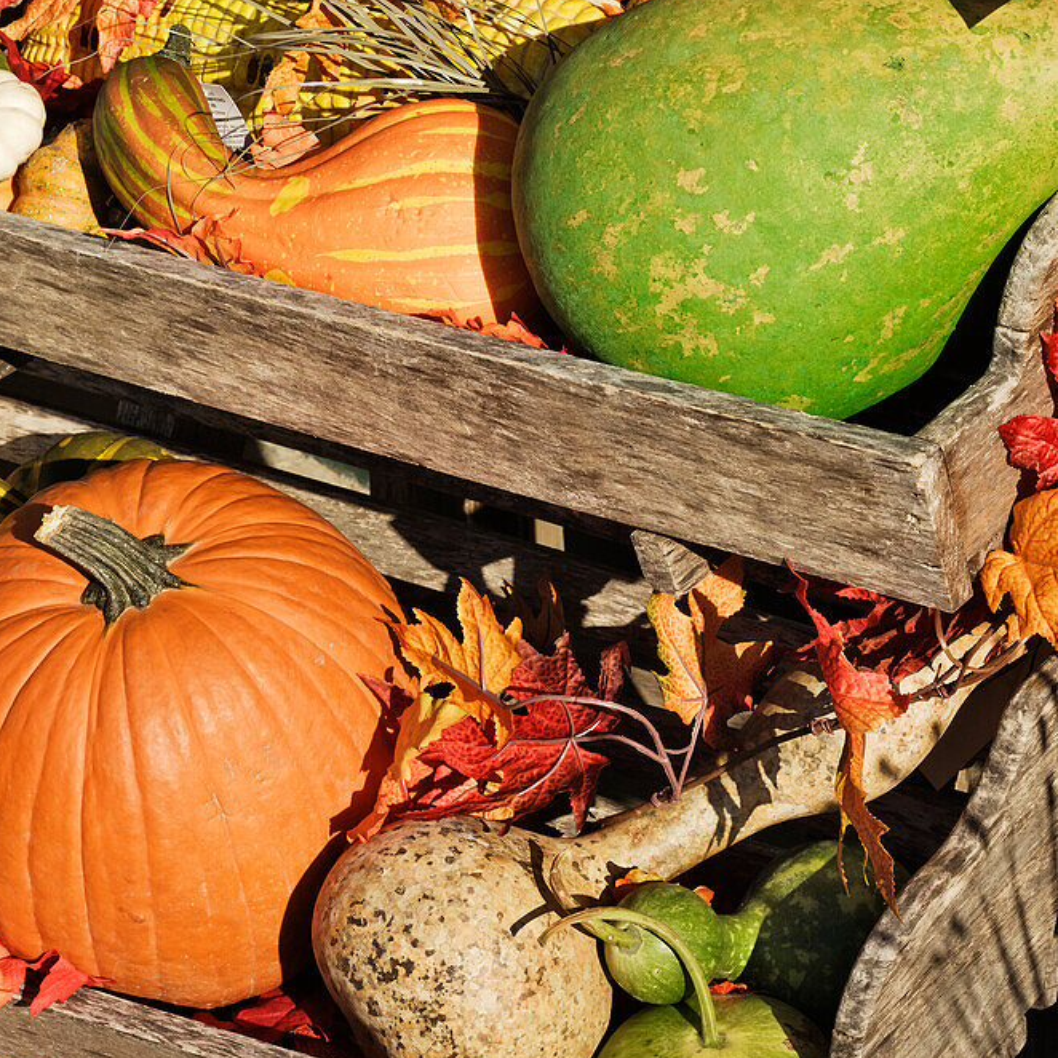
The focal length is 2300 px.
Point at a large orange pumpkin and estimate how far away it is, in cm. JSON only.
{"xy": [152, 726], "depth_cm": 106.9}
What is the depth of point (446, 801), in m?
1.080
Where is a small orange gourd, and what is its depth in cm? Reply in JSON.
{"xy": [330, 198], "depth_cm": 109.7}
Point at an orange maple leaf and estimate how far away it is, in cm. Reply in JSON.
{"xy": [707, 652], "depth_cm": 111.6}
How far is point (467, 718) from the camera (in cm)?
108.7
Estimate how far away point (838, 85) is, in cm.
95.2
